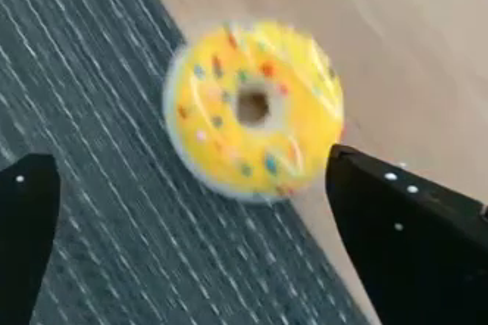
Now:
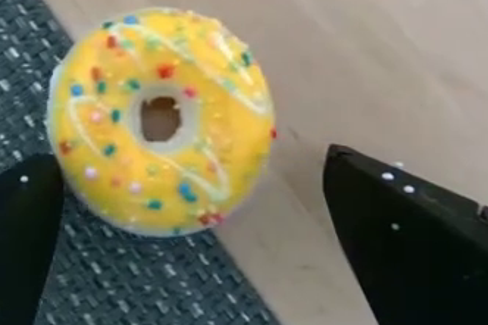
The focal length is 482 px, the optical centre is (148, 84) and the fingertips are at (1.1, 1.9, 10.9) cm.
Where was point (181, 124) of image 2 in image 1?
[270, 114]
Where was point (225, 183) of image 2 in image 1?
[301, 163]
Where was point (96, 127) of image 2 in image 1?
[209, 101]
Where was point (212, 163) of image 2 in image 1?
[293, 147]
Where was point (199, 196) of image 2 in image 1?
[280, 170]
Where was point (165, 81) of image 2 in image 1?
[266, 77]
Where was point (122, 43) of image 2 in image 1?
[239, 42]
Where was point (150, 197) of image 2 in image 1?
[243, 165]
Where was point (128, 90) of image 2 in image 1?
[238, 79]
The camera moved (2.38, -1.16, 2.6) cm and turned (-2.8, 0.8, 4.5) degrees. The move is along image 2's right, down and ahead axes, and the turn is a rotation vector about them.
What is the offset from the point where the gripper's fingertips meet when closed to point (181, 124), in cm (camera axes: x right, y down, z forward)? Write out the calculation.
Match in image 1: (270, 114)
Lens distortion: small
Without the rotation = (270, 114) rotated by (2.8, -0.8, -4.5) degrees = (264, 81)
Shift in x = 264 - 181 = 83 px
Pixels from centre = 264 - 148 = 116 px
Depth = (focal length × move right - pixels from centre × move ahead) / shift = (482 × 2.38 - 116 × 2.6) / 83 = (1147.16 - 301.6) / 83 = 845.56 / 83 = 10.2 cm
Right of the camera = (x - centre x) × depth / focal length = (181 - 148) × 10.2 / 482 = 0.7 cm
Down from the camera = (y - centre y) × depth / focal length = (124 - 84) × 10.2 / 482 = 0.8 cm
Offset = (right, down, depth) - fingertips = (0.7, 0.8, 10.2) - (1.1, 1.9, 10.9) = (-0.4, -1.1, -0.7) cm
Between the fingers? maybe
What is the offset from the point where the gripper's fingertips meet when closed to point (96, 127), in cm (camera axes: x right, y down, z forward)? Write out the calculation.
Match in image 1: (209, 101)
Lens distortion: small
Without the rotation = (209, 101) rotated by (2.8, -0.8, -4.5) degrees = (202, 73)
Shift in x = 202 - 96 = 106 px
Pixels from centre = 202 - 148 = 54 px
Depth = (focal length × move right - pixels from centre × move ahead) / shift = (482 × 2.38 - 54 × 2.6) / 106 = (1147.16 - 140.4) / 106 = 1006.76 / 106 = 9.5 cm
Right of the camera = (x - centre x) × depth / focal length = (96 - 148) × 9.5 / 482 = -1.0 cm
Down from the camera = (y - centre y) × depth / focal length = (127 - 84) × 9.5 / 482 = 0.8 cm
Offset = (right, down, depth) - fingertips = (-1.0, 0.8, 9.5) - (1.1, 1.9, 10.9) = (-2.1, -1.1, -1.4) cm
Between the fingers? maybe
